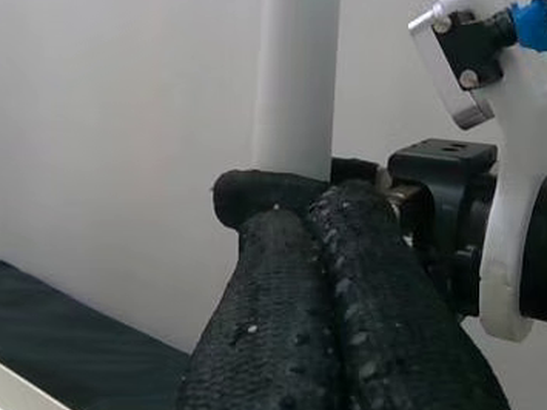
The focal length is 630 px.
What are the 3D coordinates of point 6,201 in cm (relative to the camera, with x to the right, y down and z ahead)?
(-38.6, -0.6, 90.8)

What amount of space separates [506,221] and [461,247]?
1.9 centimetres

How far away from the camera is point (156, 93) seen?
70.0 cm

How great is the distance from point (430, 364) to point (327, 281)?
0.015 metres

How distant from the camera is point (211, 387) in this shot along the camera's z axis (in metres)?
0.065

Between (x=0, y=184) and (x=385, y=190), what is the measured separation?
81.3 centimetres

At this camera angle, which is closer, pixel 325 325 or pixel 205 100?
pixel 325 325

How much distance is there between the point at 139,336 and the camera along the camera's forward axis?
761mm

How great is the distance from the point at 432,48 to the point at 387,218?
13.6 cm

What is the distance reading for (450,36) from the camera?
20.2 centimetres

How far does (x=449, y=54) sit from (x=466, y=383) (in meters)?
0.159

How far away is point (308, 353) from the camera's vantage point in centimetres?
6.4

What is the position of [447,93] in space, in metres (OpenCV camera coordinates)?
(0.059, -0.038, 0.212)

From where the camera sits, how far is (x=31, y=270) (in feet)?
2.932

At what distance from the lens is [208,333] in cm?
7.0

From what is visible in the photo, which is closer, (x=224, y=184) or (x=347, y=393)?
(x=347, y=393)

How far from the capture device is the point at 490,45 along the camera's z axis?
19.8 centimetres

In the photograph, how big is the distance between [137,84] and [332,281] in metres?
0.678

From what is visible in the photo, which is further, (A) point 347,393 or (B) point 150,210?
(B) point 150,210

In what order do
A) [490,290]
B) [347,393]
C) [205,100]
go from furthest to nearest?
[205,100] > [490,290] > [347,393]

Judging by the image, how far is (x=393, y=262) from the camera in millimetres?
74

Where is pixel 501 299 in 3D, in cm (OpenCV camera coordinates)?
(7.7, 3.2, 21.5)

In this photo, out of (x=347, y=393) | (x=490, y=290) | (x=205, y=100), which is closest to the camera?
(x=347, y=393)
